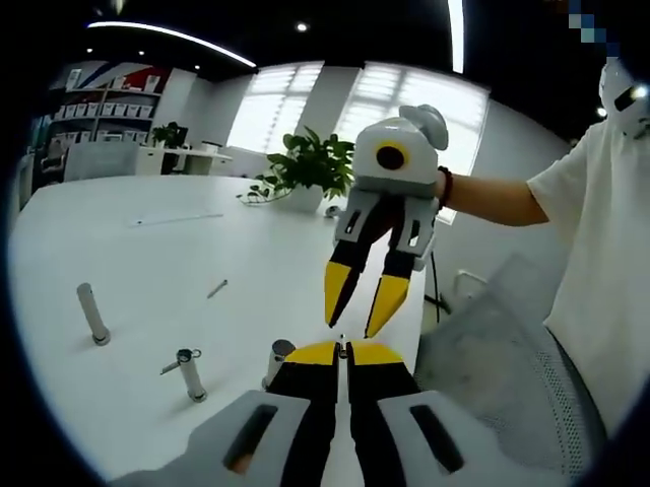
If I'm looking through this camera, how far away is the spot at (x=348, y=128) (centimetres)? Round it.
246 cm.
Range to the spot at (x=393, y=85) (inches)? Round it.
83 in.
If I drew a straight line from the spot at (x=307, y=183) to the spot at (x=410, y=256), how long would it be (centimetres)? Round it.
72 cm.
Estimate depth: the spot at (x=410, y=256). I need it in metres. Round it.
0.16 m.
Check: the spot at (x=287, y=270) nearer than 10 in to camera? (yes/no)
No.
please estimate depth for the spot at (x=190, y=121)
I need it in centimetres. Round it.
353 cm.
